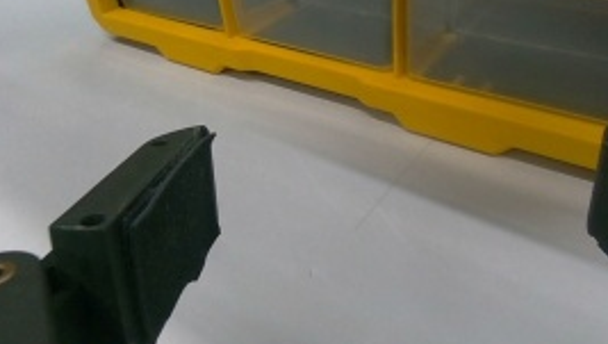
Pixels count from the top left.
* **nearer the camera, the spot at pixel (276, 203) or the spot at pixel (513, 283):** The spot at pixel (513, 283)
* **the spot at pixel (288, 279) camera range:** 8 inches
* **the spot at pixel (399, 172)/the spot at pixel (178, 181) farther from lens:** The spot at pixel (399, 172)
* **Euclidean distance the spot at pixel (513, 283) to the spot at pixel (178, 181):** 5 inches
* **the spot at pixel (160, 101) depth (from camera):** 12 inches
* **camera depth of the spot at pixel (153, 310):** 3 inches
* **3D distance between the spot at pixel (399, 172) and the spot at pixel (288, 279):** 3 inches
